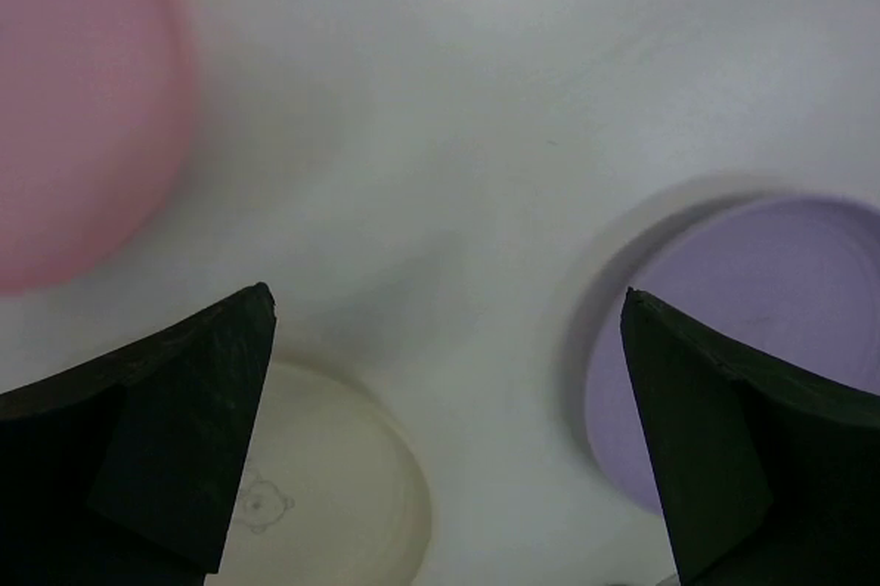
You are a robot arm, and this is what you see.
Question: If the round lilac plastic plate seen at (818, 282) were slid straight up to the top edge of the photo, would it still be in the right half?
Options: yes | no
Answer: yes

Question: If someone accidentally deleted half the image and the part of the round lilac plastic plate seen at (818, 282) vanished, which half went, right or left?
Options: left | right
Answer: right

